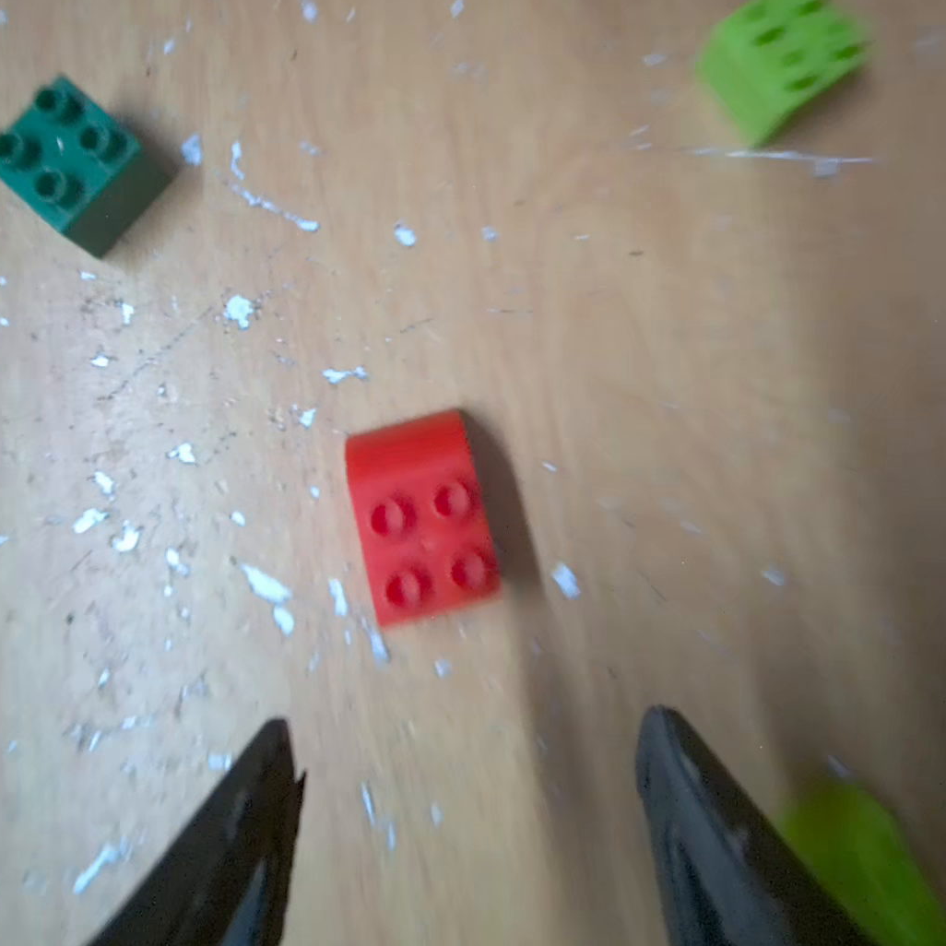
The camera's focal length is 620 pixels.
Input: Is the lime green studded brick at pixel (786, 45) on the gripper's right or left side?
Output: Looks like right.
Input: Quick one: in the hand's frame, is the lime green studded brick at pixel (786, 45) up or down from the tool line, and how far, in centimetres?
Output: Move 9 centimetres up.
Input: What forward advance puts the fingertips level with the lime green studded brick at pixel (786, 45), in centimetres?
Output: About 14 centimetres, forward only.
